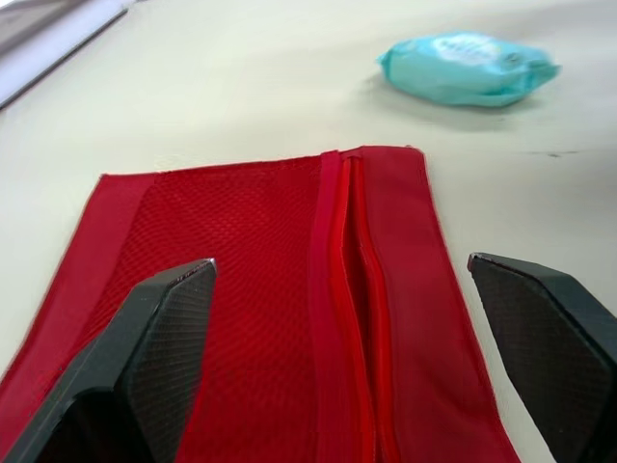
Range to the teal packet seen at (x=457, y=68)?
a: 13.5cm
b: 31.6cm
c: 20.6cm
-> c
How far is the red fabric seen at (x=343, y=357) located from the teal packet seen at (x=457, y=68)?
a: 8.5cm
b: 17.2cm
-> b
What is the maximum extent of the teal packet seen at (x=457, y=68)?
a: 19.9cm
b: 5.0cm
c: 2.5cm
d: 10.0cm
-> d
